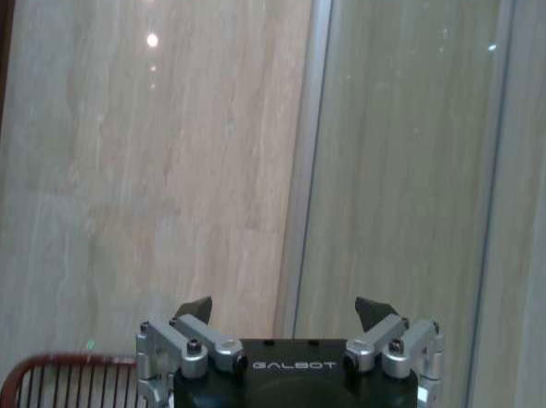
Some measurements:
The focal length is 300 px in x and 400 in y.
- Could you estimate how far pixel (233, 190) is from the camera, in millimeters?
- approximately 565 mm
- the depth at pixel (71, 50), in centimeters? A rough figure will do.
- approximately 47 cm
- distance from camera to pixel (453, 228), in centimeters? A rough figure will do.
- approximately 32 cm
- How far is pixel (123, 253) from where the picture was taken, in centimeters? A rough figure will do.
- approximately 50 cm
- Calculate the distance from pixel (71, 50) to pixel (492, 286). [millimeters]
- approximately 603 mm
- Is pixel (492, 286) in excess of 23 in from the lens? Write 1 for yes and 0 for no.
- 0
